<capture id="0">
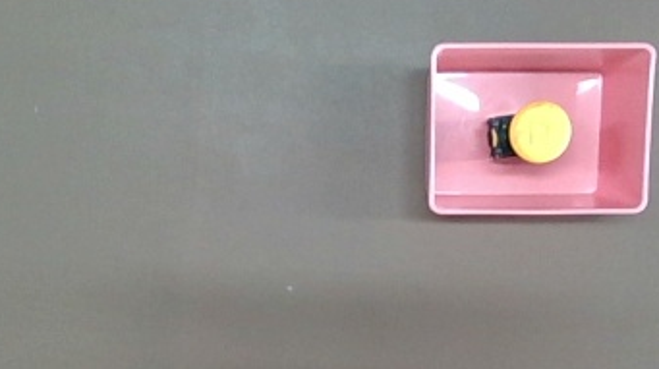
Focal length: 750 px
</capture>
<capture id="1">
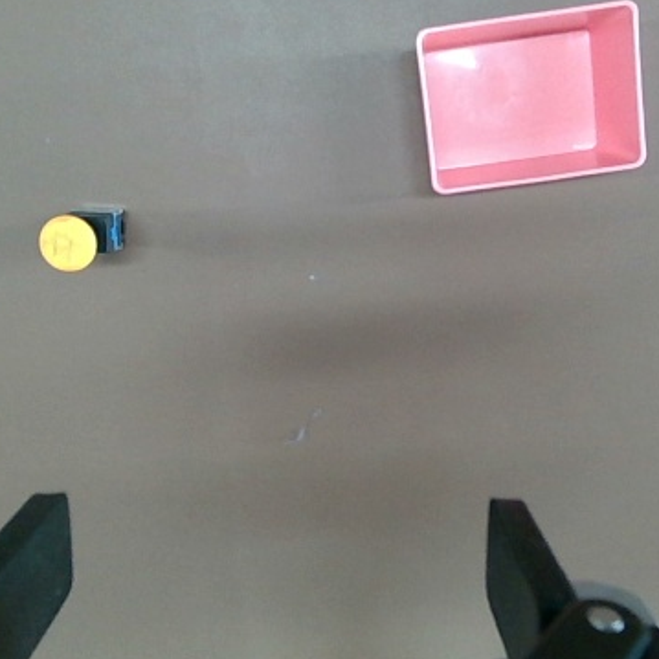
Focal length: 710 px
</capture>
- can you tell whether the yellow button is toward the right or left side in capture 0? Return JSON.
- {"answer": "right"}
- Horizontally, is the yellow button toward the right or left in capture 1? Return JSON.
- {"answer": "left"}
